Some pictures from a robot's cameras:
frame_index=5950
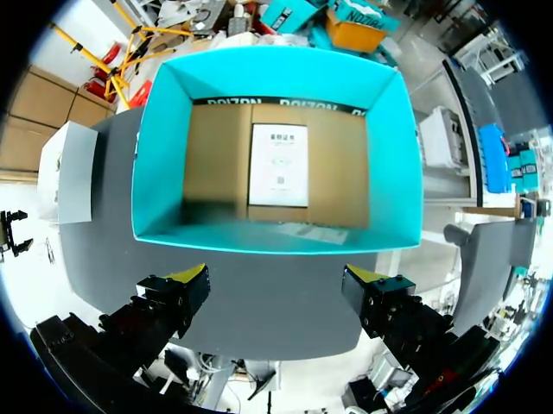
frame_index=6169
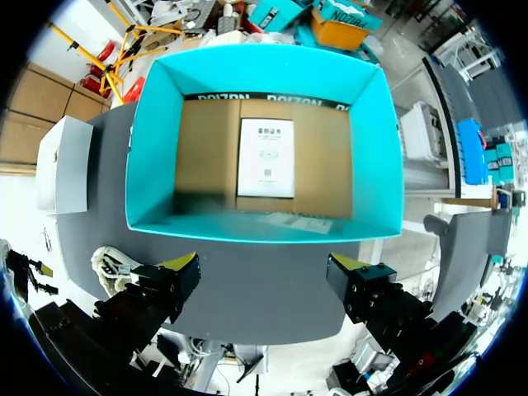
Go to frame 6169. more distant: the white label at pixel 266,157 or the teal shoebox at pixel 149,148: The white label
